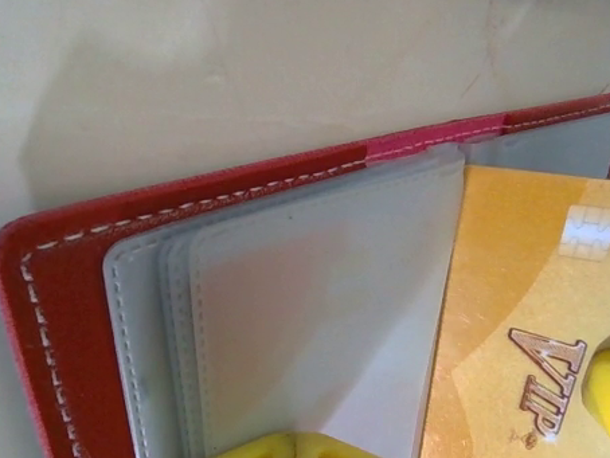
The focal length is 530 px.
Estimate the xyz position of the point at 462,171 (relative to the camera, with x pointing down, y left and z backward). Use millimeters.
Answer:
(-11, -30, -103)

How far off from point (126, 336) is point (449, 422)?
83mm

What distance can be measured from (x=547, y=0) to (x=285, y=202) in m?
0.081

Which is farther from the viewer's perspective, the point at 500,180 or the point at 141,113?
the point at 500,180

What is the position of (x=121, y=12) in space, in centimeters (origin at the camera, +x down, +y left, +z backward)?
(-2.5, 2.1, -6.1)

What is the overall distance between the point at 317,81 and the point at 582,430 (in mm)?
92

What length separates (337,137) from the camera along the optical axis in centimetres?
8.9

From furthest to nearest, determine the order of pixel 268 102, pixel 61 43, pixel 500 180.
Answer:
pixel 500 180 > pixel 268 102 > pixel 61 43

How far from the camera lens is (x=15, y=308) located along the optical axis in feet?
0.190

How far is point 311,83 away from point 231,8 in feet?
0.057

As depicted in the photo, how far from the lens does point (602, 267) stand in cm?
10.2

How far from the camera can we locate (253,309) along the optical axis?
0.248 feet

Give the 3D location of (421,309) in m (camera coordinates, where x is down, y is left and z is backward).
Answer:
(0.016, -0.023, -0.106)

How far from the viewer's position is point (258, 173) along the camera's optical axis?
7.8 cm

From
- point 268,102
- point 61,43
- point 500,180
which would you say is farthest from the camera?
point 500,180

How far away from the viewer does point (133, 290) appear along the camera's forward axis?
65 mm

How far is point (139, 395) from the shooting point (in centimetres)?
7.0

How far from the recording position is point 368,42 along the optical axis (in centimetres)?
8.7

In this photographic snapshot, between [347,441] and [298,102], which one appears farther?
[347,441]

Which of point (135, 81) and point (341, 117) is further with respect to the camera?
point (341, 117)

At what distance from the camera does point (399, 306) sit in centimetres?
10.1

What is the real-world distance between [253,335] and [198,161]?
2.6 cm
